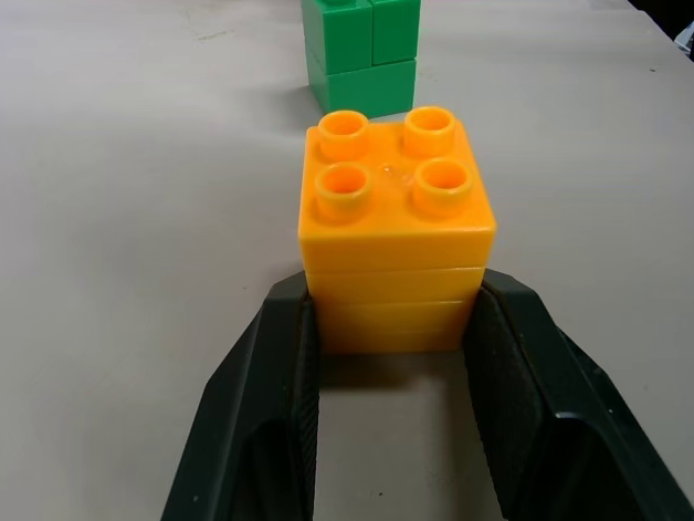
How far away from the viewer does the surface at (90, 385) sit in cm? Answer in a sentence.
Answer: The camera sees the surface at (90, 385) at a depth of 8.9 cm.
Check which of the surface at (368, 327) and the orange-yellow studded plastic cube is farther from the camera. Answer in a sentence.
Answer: Measured from the camera, the farther of the surface at (368, 327) and the orange-yellow studded plastic cube is the surface at (368, 327).
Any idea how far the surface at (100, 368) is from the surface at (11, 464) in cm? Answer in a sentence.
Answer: distance from the surface at (100, 368) to the surface at (11, 464) is roughly 2.1 cm
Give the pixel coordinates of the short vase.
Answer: I can't find the short vase in this picture.
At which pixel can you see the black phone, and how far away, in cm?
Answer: I'd need a view that shows the black phone, and this one doesn't.
